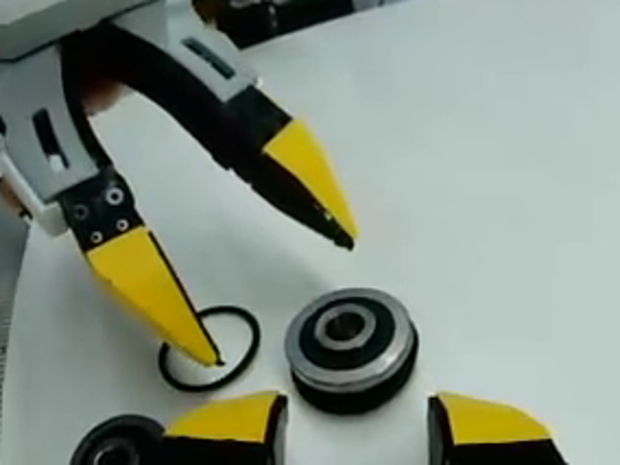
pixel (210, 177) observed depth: 12 inches
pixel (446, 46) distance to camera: 17 inches
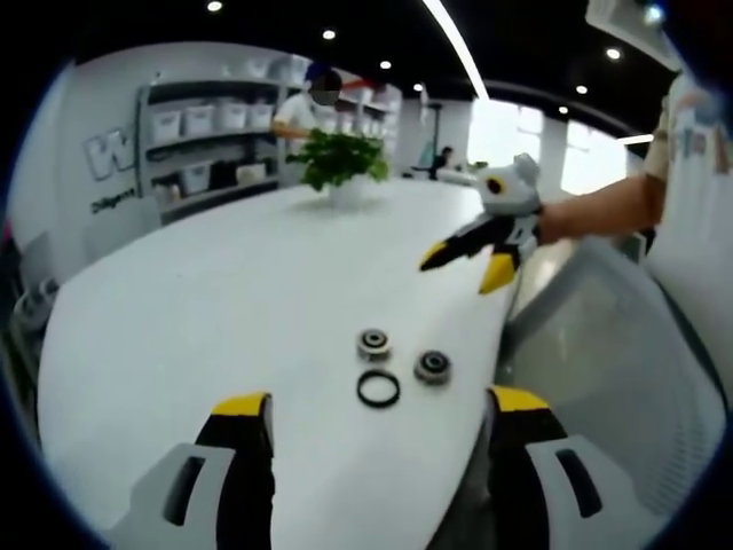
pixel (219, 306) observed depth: 13 inches
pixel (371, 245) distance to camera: 22 inches
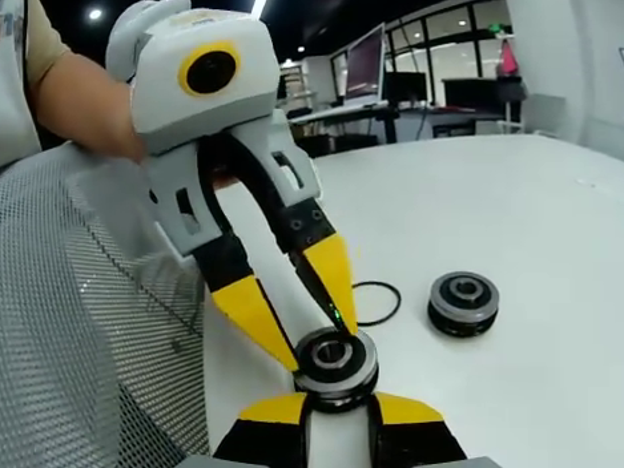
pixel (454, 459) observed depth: 2 inches
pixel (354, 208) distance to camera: 13 inches
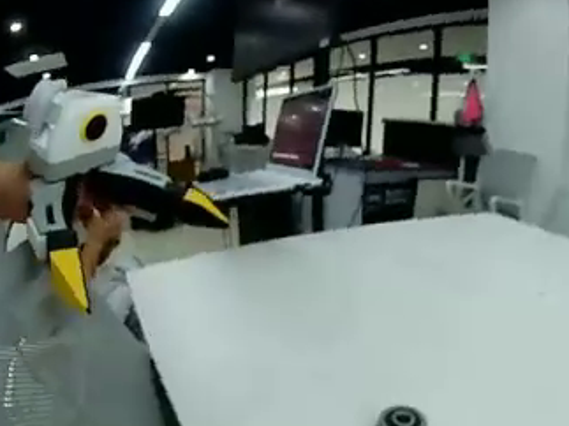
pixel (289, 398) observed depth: 13 inches
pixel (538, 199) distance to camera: 45 inches
